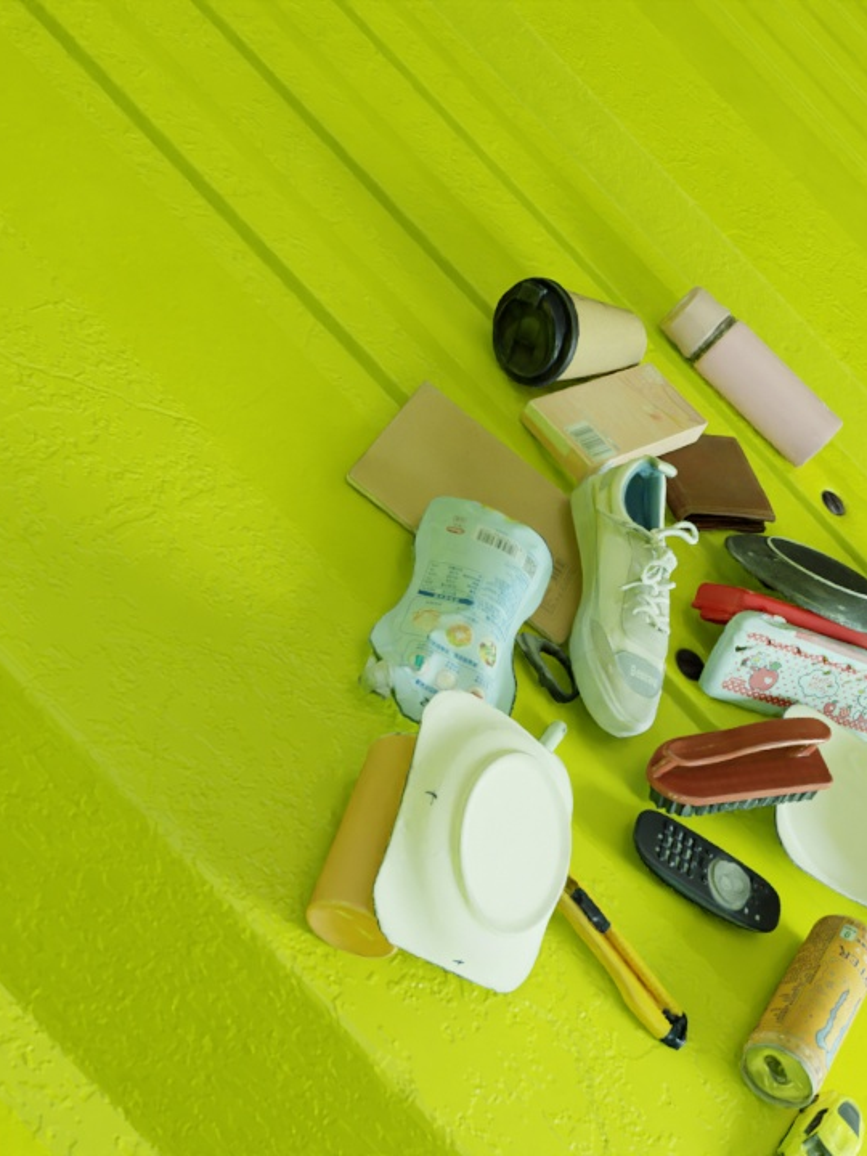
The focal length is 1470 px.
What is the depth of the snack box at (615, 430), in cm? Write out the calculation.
Edge pixels: (540, 445), (685, 398)
True size across the line of sight ≈ 13.2 cm
Size in the image = √((685 - 540)² + (445 - 398)²) = 152 px
Depth = focal length · true size / size in the image = 1470 · 13.2 / 152 = 127.7 cm
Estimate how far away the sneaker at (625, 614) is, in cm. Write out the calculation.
Edge pixels: (633, 459), (630, 738)
True size across the line of sight ≈ 21.7 cm
Size in the image = √((633 - 630)² + (738 - 459)²) = 279 px
Depth = focal length · true size / size in the image = 1470 · 21.7 / 279 = 114.3 cm
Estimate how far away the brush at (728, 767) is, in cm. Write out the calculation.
Edge pixels: (646, 780), (822, 754)
True size across the line of sight ≈ 13.4 cm
Size in the image = √((822 - 646)² + (780 - 754)²) = 178 px
Depth = focal length · true size / size in the image = 1470 · 13.4 / 178 = 110.7 cm
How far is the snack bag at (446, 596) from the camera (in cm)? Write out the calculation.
Edge pixels: (479, 503), (413, 720)
True size across the line of sight ≈ 16.2 cm
Size in the image = √((479 - 413)² + (720 - 503)²) = 227 px
Depth = focal length · true size / size in the image = 1470 · 16.2 / 227 = 104.9 cm
